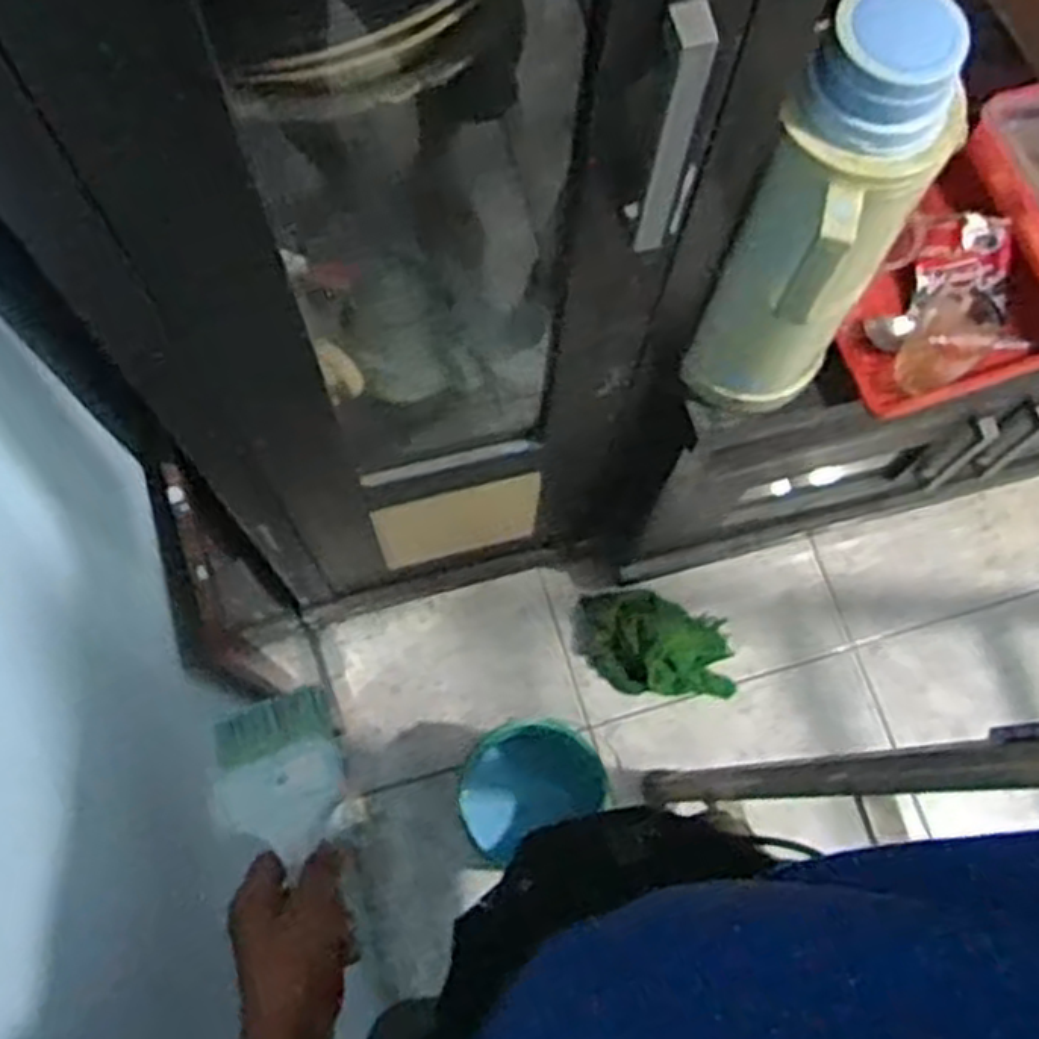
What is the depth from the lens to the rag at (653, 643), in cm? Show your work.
Opposite edges: (573, 642), (732, 648)
Physical size across the view ≈ 22.5 cm
Size in pixels = √((732 − 573)² + (648 − 642)²) = 159 px
Focal length ≈ 1040 px
Depth = focal length × physical size / size in pixels = 1040 × 22.5 / 159 = 147.2 cm
